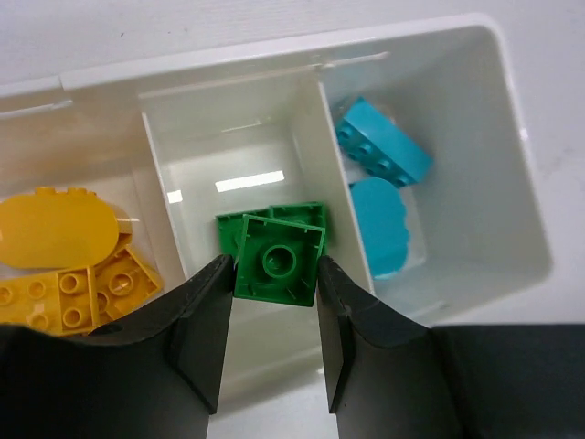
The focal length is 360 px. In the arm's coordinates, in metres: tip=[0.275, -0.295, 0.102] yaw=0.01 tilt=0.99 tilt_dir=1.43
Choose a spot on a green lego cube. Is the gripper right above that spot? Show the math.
Green lego cube: pixel (281, 251)
Going straight down, the gripper lands at: (280, 263)
Error right in the image ≈ -0.001 m
Error up in the image ≈ 0.005 m
Image right, in the arm's axes = (cos(yaw), sin(yaw)) = (cos(0.01), sin(0.01)) = (1.000, 0.010)
Image up, in the arm's axes = (-sin(yaw), cos(yaw)) = (-0.010, 1.000)
Move = error right × image right + error up × image up = -0.001 × (1.000, 0.010) + 0.005 × (-0.010, 1.000) = (-0.001, 0.005) m
New position = tip + move = (0.275, -0.295) + (-0.001, 0.005) = (0.274, -0.290) m
Length of the move = √((-0.001)² + 0.005²) = 0.005 m
Lined up (within 0.02 m)? 0.005 < 0.02, so yes
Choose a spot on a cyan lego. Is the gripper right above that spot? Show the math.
Cyan lego: pixel (368, 136)
Going straight down, the gripper lands at: (280, 263)
Error right in the image ≈ 0.065 m
Error up in the image ≈ 0.075 m
Image right, in the arm's axes = (cos(yaw), sin(yaw)) = (cos(0.01), sin(0.01)) = (1.000, 0.010)
Image up, in the arm's axes = (-sin(yaw), cos(yaw)) = (-0.010, 1.000)
Move = error right × image right + error up × image up = 0.065 × (1.000, 0.010) + 0.075 × (-0.010, 1.000) = (0.064, 0.076) m
New position = tip + move = (0.275, -0.295) + (0.064, 0.076) = (0.339, -0.219) m
Length of the move = √(0.064² + 0.076²) = 0.099 m
Lined up (within 0.02 m)? 0.099 ≥ 0.02, so no
